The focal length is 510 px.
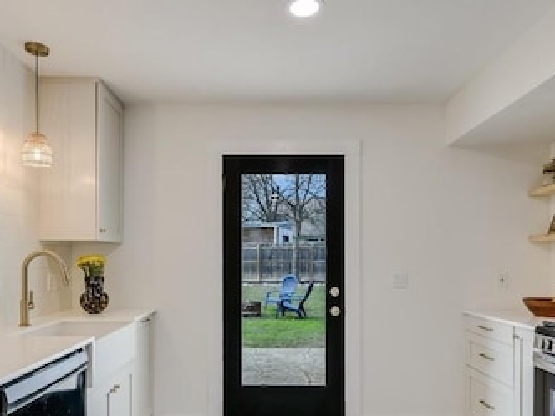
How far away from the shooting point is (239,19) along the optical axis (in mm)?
2594

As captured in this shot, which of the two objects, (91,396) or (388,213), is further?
(388,213)

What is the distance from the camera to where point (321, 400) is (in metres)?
3.70

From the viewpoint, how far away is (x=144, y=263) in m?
3.74

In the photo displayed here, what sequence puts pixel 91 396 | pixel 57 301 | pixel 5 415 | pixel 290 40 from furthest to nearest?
pixel 57 301, pixel 290 40, pixel 91 396, pixel 5 415

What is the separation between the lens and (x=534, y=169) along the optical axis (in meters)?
3.98

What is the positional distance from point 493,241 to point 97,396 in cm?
301

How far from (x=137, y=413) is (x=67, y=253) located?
127 cm

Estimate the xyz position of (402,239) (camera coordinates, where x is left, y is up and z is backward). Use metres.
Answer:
(-0.93, -0.25, -3.86)

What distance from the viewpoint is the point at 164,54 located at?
3003mm

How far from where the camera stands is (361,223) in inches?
151

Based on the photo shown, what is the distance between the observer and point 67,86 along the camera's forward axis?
3.35m

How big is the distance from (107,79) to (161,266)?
4.39 ft

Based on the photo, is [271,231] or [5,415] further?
[271,231]

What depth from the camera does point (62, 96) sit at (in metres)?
3.34

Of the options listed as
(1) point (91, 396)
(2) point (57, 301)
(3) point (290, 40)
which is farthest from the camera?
(2) point (57, 301)

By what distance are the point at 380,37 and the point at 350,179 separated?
1242mm

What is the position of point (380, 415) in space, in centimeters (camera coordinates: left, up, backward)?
(-77, -156, -369)

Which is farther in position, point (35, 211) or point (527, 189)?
point (527, 189)

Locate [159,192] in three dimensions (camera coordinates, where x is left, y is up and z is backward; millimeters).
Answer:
(883, 102, -3792)

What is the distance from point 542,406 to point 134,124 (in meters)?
3.22

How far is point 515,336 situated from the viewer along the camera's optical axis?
117 inches

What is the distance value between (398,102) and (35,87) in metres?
2.52
